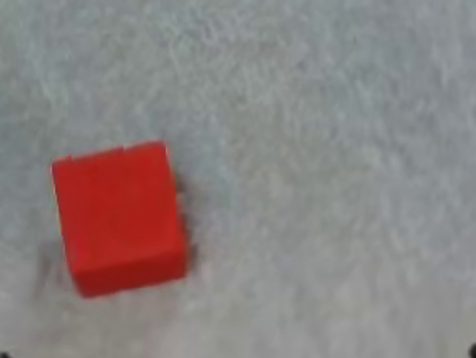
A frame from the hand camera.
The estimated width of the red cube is 4.1 centimeters.
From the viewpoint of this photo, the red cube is 32.9 centimeters away.
